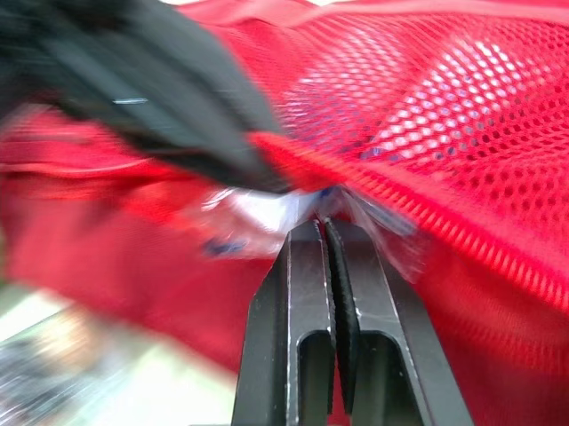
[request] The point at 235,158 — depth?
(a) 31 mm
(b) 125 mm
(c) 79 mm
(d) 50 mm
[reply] c
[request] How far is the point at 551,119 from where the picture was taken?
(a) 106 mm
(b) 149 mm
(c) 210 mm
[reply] a
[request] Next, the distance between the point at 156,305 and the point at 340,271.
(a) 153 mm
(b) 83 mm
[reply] b
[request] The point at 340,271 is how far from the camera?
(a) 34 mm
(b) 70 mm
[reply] b
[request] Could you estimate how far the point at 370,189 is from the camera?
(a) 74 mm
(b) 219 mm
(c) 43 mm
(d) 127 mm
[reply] a
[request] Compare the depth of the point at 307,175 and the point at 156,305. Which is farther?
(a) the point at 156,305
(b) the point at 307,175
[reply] a
